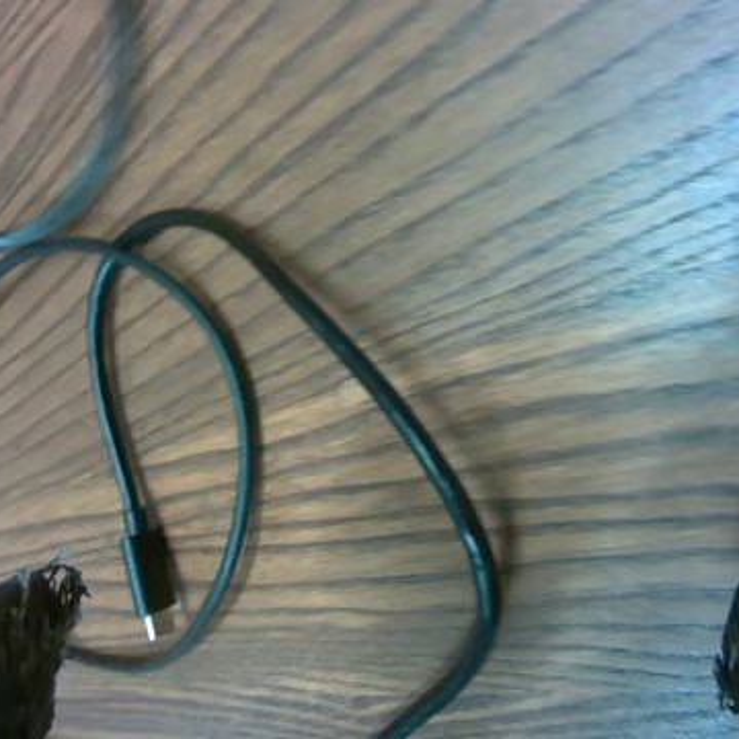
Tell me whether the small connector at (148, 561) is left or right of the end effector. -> Left, no doubt.
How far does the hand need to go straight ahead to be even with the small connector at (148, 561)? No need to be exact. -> Roughly 8 cm ahead of the tips.
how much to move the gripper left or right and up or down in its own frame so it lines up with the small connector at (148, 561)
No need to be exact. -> You'd move 7 cm left and 6 cm down.
